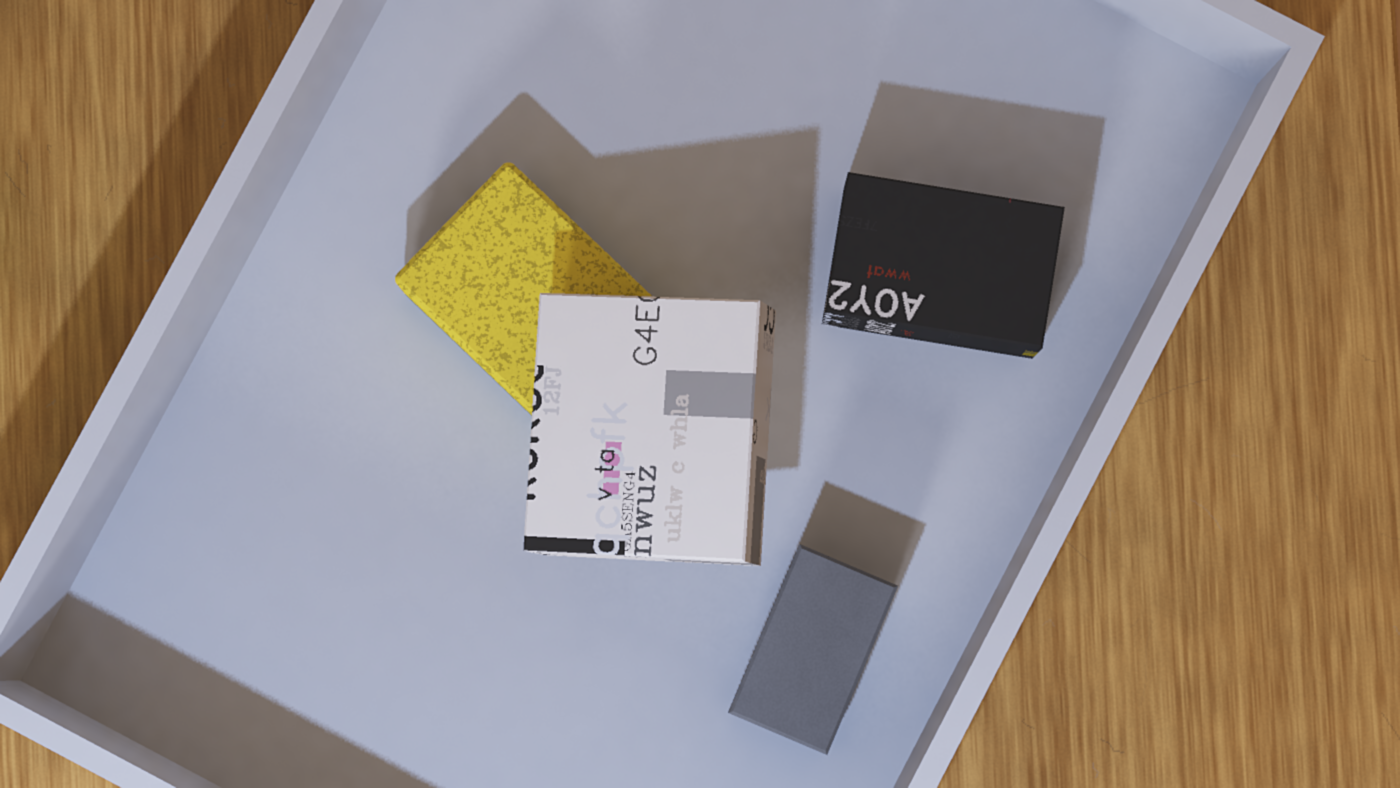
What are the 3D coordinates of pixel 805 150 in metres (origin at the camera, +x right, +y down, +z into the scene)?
(0.037, -0.085, 1.195)

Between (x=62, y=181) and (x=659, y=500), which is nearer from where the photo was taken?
(x=659, y=500)

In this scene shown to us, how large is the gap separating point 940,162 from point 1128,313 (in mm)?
84

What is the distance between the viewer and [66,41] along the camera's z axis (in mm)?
1203

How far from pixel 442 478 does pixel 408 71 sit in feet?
0.47

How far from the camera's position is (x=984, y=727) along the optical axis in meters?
1.18

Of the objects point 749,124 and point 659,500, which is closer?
point 659,500

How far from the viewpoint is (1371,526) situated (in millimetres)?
1187

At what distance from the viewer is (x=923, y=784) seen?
110.6 cm

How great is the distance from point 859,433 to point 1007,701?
10.6 cm

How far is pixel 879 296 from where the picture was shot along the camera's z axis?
1150 mm

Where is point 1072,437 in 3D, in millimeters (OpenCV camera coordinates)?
(129, 15, 1187)

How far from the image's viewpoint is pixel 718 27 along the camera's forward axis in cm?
119.9

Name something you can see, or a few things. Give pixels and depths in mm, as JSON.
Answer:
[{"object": "block", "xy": [813, 649], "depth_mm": 1147}]

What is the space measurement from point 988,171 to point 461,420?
8.00 inches

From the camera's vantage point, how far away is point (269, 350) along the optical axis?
3.906 feet

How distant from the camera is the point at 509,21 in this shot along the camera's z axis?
1.20 meters

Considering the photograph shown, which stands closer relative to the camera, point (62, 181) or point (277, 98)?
point (277, 98)
